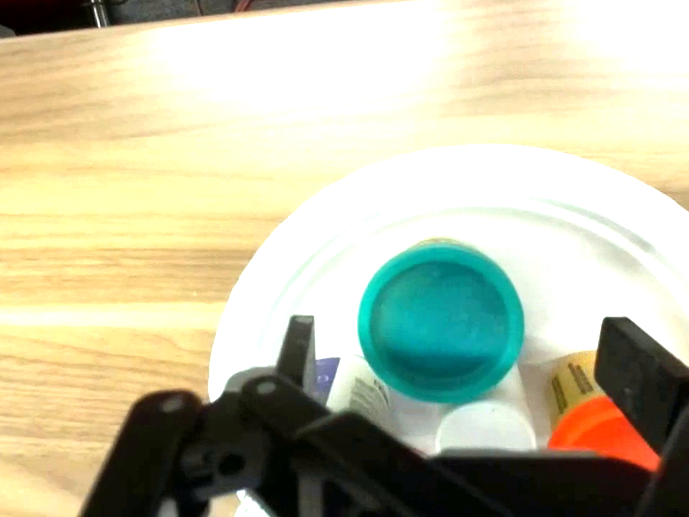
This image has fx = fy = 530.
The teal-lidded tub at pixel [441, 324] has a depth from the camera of sixteen centimetres.
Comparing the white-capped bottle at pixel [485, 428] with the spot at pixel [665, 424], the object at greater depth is the white-capped bottle at pixel [485, 428].
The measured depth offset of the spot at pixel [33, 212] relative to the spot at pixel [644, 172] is six centimetres.
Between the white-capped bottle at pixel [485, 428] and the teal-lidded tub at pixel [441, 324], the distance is four centimetres.
